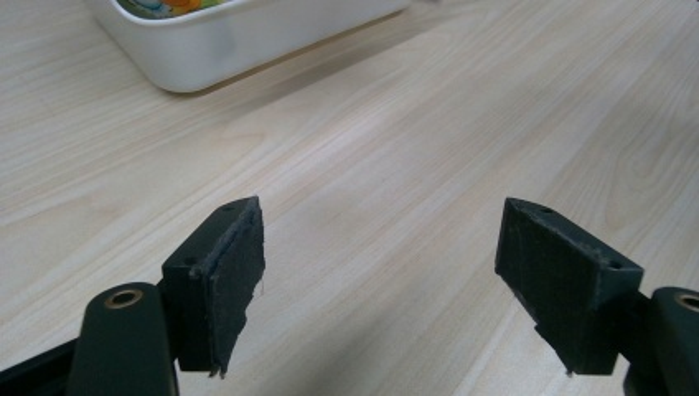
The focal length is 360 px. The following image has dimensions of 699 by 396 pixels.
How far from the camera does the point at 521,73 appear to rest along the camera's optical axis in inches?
10.30

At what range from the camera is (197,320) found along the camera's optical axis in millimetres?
66

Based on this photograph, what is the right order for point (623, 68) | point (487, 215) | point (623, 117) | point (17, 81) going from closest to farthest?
point (487, 215) → point (17, 81) → point (623, 117) → point (623, 68)

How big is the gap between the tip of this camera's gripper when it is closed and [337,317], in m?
0.056

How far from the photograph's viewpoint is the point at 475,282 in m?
0.163

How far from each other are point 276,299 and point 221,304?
82 millimetres

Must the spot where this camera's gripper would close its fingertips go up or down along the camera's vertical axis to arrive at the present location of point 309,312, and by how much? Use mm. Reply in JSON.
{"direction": "down", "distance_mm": 40}

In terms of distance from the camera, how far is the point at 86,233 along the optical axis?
0.516 ft

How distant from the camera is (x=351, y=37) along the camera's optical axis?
26.4cm

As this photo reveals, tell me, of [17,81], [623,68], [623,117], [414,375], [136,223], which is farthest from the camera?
[623,68]

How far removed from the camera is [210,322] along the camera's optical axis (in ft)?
0.219

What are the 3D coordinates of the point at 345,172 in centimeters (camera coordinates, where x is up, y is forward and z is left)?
(1.4, 19.1, 0.2)

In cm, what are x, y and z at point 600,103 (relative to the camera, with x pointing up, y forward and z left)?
(6.7, 25.1, -17.7)

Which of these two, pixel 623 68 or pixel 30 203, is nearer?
pixel 30 203

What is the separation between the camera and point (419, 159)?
203 millimetres

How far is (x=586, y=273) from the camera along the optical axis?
0.230ft

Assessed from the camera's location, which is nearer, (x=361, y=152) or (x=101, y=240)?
(x=101, y=240)

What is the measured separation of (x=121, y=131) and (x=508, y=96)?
0.788 feet

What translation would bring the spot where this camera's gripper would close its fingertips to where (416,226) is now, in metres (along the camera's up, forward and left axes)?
(-0.007, 0.063, -0.023)

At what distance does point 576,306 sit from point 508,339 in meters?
0.088

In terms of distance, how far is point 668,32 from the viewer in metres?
0.322

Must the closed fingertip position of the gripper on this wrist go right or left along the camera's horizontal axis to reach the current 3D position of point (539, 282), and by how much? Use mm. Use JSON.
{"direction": "right", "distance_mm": 35}

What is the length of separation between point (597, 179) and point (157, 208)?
0.240 m

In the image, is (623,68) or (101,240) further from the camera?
(623,68)

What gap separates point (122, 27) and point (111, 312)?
0.181 m

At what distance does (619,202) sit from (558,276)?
6.40 inches

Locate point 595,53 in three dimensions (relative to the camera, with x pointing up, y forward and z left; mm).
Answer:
(118, 288, -200)
